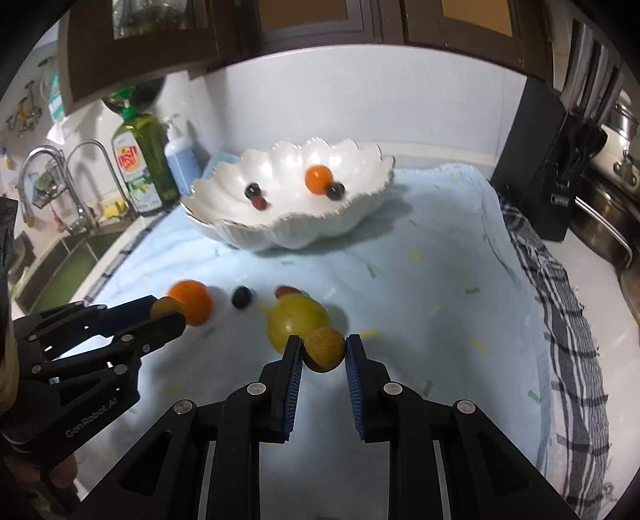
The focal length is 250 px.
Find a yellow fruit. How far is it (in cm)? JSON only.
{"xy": [296, 315], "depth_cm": 16.4}
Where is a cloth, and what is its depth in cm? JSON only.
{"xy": [434, 289], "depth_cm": 21.5}
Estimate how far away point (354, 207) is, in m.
0.22
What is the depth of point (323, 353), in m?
0.11
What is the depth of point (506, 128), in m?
0.31
